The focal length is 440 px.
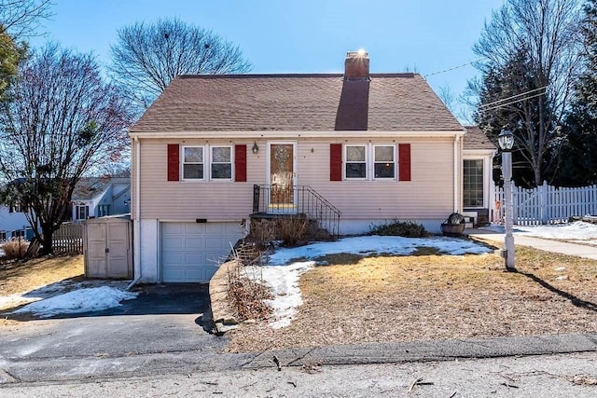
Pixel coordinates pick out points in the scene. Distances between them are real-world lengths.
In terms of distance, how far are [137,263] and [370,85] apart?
1028 centimetres

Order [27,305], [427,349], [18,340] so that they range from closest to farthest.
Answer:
[427,349], [18,340], [27,305]

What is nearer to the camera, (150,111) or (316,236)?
(316,236)

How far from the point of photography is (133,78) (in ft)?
89.9

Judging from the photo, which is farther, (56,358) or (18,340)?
(18,340)

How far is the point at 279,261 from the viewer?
945 centimetres

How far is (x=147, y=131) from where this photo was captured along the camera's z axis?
532 inches

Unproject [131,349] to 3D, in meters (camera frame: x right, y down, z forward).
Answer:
(-1.80, 1.63, 4.79)

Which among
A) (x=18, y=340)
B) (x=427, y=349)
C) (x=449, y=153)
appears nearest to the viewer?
(x=427, y=349)

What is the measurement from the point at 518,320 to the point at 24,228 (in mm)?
34501

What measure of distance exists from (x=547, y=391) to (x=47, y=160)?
20.7 meters

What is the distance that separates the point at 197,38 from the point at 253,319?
26048mm

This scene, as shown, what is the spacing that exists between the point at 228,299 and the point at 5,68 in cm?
1143

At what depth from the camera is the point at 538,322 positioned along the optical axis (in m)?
4.85

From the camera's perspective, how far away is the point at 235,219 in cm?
1383

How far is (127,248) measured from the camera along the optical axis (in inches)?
580

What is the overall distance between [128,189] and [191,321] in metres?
35.2

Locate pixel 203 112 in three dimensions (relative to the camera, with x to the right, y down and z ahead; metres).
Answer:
(-3.14, -2.87, 14.69)

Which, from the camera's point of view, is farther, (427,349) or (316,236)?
(316,236)

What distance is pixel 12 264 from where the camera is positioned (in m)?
17.8

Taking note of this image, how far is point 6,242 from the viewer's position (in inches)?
787

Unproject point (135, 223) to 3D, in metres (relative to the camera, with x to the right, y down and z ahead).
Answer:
(-5.15, 0.77, 14.02)

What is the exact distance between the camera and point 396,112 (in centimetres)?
1441
